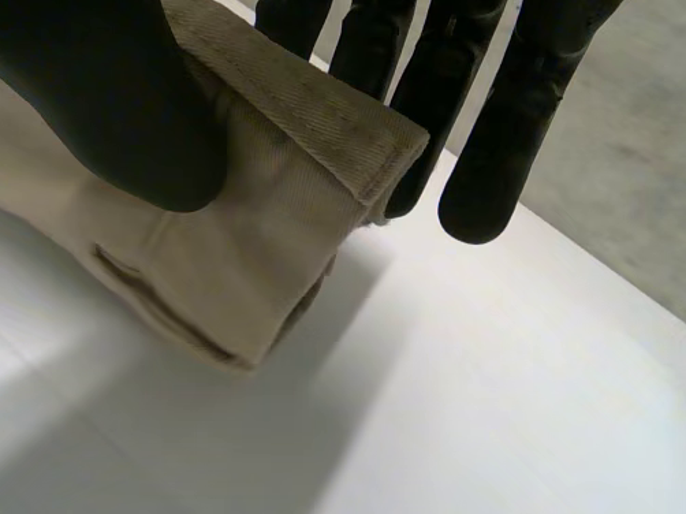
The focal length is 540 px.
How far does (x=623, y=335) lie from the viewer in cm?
49.8

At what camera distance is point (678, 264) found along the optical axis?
23.05 inches

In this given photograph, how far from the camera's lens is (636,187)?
0.575 meters

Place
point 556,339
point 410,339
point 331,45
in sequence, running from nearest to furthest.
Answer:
point 410,339 < point 556,339 < point 331,45

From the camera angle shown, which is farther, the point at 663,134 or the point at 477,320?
the point at 663,134

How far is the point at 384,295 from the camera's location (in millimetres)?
350

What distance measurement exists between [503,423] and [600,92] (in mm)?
388

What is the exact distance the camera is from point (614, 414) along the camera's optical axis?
406mm

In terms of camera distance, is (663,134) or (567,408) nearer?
(567,408)

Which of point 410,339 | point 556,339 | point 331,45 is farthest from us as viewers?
point 331,45

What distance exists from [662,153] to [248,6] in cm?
50.5

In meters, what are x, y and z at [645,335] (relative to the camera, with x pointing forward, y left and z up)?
(0.522, -0.282, -0.073)

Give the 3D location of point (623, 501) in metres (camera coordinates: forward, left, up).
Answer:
(0.345, -0.171, -0.148)

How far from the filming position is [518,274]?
47.5 cm

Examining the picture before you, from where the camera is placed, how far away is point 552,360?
412 mm

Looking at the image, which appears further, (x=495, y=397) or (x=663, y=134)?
(x=663, y=134)

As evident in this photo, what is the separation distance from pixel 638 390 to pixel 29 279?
445 millimetres

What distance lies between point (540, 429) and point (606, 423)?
0.251ft

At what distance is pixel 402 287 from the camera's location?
0.368 m

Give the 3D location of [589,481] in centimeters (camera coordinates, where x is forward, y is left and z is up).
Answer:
(34.0, -14.9, -13.5)

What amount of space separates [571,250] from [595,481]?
0.285 metres

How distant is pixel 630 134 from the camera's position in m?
0.560

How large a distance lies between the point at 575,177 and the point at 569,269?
0.385ft
